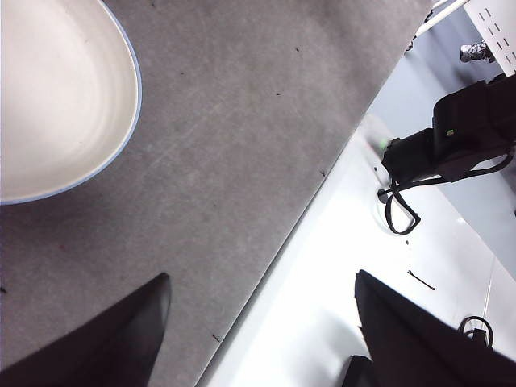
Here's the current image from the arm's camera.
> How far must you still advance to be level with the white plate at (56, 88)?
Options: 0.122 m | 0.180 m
0.180 m
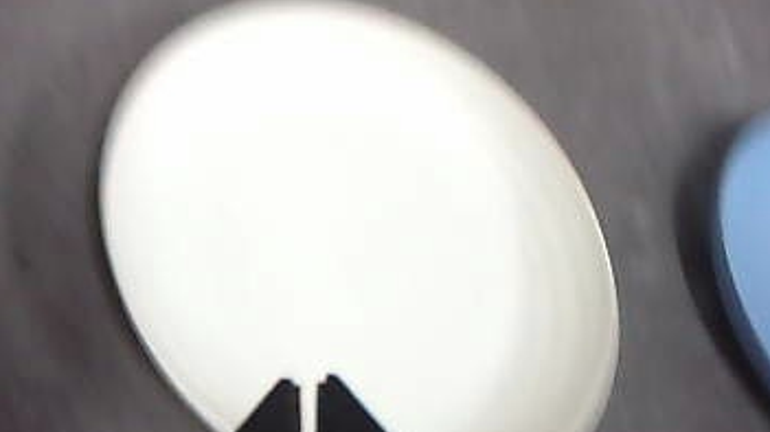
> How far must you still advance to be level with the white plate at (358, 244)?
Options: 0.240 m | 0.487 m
0.240 m
